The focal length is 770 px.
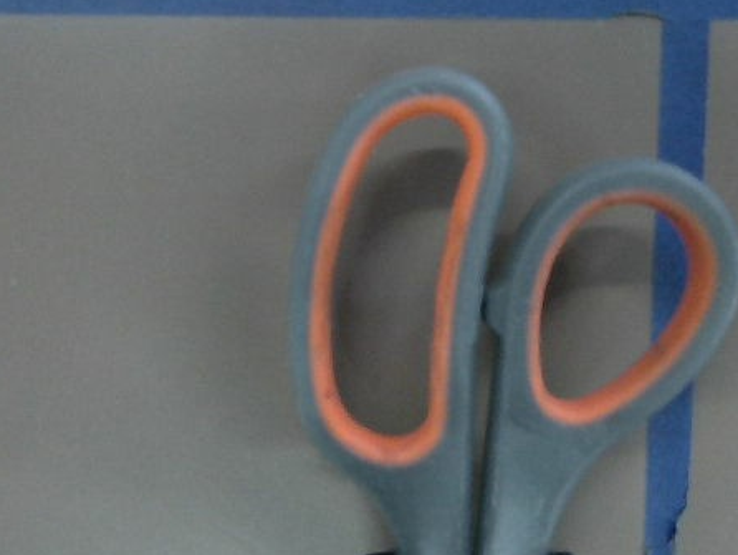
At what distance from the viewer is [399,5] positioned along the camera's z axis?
151mm

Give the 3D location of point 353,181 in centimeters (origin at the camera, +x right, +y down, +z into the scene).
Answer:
(-0.3, -1.8, 15.0)

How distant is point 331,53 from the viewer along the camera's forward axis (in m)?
0.15

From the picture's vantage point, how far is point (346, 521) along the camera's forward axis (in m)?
0.16

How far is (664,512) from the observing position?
0.533 feet

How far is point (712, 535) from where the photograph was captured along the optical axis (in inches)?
6.43

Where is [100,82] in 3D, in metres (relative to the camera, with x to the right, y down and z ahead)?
(-0.051, -0.037, 0.151)

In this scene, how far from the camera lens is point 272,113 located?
152 millimetres

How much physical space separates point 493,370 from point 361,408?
0.096ft

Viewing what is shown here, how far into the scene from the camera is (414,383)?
0.518ft

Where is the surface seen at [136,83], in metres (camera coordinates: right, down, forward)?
(-0.044, -0.037, 0.151)

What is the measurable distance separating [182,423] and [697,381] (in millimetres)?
108

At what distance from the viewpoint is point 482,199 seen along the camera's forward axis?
0.14m

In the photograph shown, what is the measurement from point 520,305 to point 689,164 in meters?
0.05

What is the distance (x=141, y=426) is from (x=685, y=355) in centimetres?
11.1

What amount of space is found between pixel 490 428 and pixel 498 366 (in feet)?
0.04

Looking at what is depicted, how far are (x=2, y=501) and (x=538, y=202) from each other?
0.408ft

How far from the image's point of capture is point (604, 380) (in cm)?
15.8
